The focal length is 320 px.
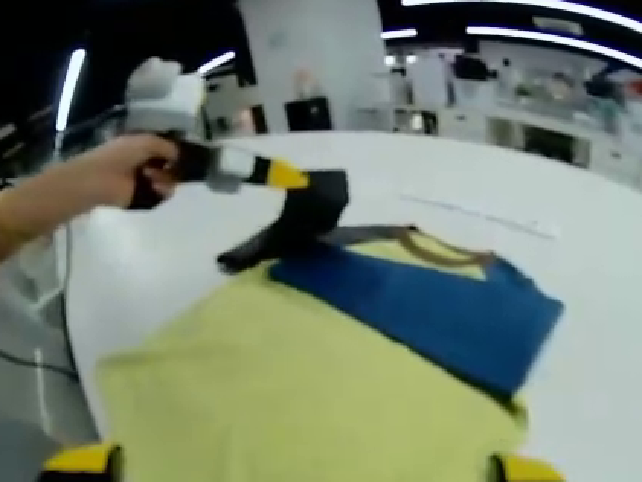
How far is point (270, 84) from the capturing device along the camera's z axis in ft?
10.013

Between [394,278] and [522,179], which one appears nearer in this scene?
[394,278]

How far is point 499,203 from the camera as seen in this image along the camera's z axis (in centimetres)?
48.8

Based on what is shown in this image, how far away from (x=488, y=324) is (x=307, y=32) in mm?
3206

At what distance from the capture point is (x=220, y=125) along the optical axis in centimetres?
512.1

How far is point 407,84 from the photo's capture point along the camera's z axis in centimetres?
244.9

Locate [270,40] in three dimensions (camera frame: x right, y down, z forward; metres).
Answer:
(-0.459, -2.106, 2.828)

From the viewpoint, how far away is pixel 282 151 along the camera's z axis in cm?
108.3

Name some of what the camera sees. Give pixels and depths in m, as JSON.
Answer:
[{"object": "shirt", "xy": [317, 414], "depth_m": 0.214}]

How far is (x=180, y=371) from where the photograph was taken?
10.71 inches

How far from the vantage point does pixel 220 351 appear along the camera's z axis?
0.290 metres

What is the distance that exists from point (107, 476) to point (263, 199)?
62.8 cm

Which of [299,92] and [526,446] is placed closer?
[526,446]

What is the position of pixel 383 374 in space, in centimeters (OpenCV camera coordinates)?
(5.2, 10.5, 23.9)

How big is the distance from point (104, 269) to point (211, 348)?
0.410 metres

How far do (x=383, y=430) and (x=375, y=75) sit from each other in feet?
9.134

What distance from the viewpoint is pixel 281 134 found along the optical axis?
1.451m

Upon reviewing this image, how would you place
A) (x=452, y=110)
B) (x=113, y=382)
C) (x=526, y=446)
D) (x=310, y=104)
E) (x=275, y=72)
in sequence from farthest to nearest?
(x=275, y=72), (x=310, y=104), (x=452, y=110), (x=113, y=382), (x=526, y=446)
